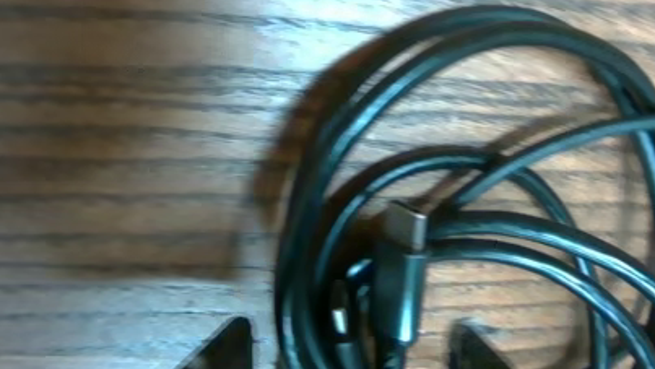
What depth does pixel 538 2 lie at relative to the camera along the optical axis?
10.9 centimetres

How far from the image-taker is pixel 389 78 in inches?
3.98

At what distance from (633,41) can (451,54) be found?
0.166ft

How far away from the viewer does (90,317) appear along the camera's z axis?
0.106m

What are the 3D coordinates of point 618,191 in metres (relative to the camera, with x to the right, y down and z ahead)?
(0.074, 0.002, 0.130)

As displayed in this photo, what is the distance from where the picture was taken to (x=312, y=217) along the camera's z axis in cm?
10.3

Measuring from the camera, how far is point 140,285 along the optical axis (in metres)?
0.107

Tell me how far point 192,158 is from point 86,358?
4.6cm

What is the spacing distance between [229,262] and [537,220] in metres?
0.065

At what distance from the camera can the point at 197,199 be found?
10.4cm

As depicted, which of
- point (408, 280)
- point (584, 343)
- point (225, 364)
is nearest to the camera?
point (225, 364)

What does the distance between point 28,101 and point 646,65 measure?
13.1 cm

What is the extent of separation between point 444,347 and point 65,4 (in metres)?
0.109

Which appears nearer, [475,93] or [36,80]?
[36,80]

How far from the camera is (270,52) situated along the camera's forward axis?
99mm

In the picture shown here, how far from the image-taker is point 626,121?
0.115 meters

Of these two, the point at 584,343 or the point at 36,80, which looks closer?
the point at 36,80

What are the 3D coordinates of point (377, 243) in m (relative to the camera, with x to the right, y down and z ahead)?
(0.010, 0.012, 0.105)

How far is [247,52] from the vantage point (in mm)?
98

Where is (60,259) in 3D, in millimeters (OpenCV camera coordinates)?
(-49, 14, 101)

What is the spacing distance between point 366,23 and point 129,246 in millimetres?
63

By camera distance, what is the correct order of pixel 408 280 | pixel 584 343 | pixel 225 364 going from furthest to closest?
pixel 584 343, pixel 408 280, pixel 225 364

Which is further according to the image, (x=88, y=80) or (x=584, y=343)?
(x=584, y=343)
